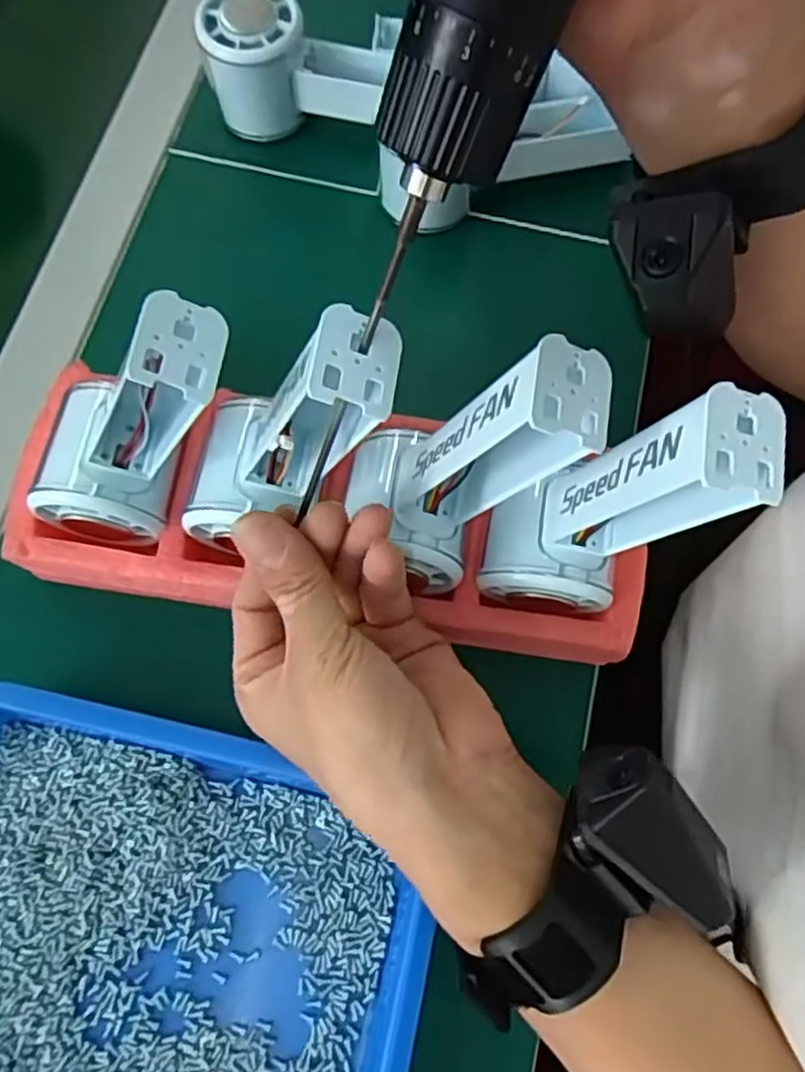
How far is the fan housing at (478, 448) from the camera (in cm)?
26.3
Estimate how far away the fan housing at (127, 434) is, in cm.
26.6
